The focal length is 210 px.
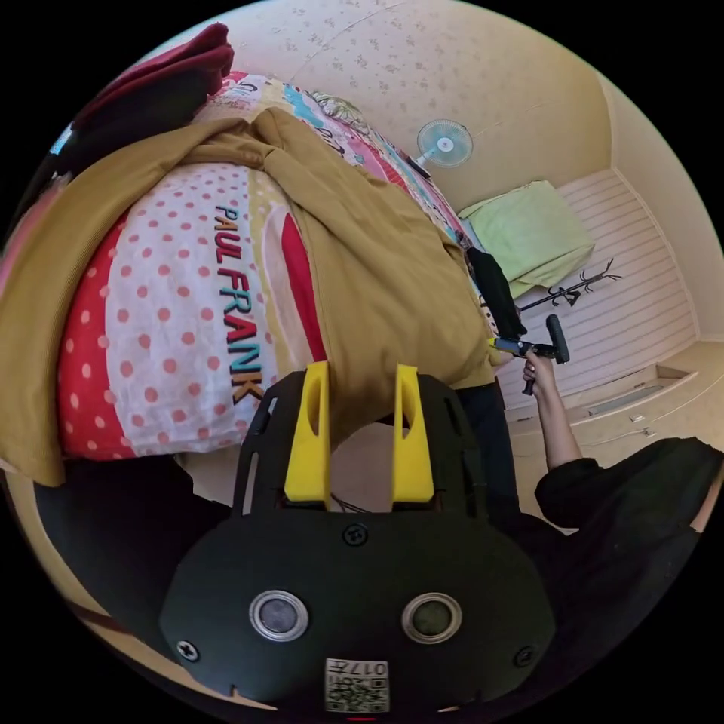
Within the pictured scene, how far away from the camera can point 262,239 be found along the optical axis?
0.153 meters

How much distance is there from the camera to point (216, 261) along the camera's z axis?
0.118m

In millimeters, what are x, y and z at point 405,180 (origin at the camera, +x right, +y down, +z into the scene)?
(154, -736, 626)

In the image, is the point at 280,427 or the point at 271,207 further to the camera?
the point at 271,207

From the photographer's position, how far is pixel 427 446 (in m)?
0.076

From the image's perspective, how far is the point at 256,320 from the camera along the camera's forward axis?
13.6 centimetres

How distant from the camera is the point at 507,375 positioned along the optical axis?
2247mm

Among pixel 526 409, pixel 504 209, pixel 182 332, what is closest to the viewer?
pixel 182 332

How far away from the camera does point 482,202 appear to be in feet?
5.120

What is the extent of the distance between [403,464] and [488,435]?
41.8 centimetres

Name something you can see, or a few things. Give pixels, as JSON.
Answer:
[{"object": "shirt", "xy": [392, 279]}]

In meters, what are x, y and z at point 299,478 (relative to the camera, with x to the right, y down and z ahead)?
(-0.023, 0.037, 0.065)

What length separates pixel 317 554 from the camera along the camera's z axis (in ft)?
0.134

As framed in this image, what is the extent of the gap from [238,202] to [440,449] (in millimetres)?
247

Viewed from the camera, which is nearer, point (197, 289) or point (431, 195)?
point (197, 289)

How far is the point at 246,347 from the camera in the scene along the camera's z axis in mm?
130

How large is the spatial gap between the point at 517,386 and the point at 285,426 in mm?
2811

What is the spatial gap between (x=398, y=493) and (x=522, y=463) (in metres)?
1.406
